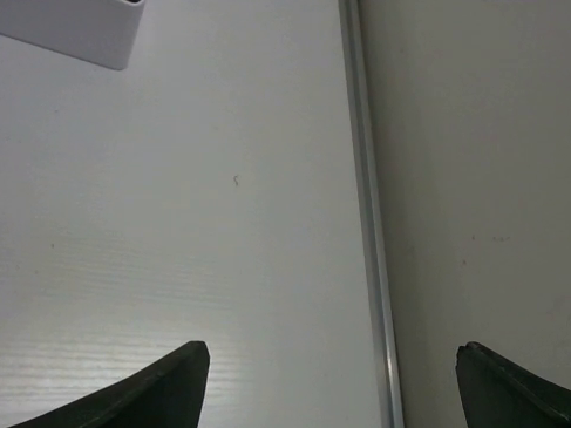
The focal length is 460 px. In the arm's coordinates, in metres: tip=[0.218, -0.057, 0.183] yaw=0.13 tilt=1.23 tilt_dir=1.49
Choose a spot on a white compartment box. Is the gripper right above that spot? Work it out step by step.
White compartment box: pixel (92, 27)
Spot straight below the gripper: (179, 393)
Offset right in the image ≈ -0.092 m
Offset up in the image ≈ 0.241 m
Image right, in the arm's axes = (cos(yaw), sin(yaw)) = (cos(0.13), sin(0.13)) = (0.992, 0.130)
Image up, in the arm's axes = (-sin(yaw), cos(yaw)) = (-0.130, 0.992)
Move = offset right · image right + offset up · image up = -0.092 · (0.992, 0.130) + 0.241 · (-0.130, 0.992) = (-0.123, 0.227) m
New position = tip + move = (0.218, -0.057) + (-0.123, 0.227) = (0.095, 0.170) m
Distance to move = √((-0.123)² + 0.227²) = 0.258 m
Lined up (within 0.02 m)? 0.258 ≥ 0.02, so no
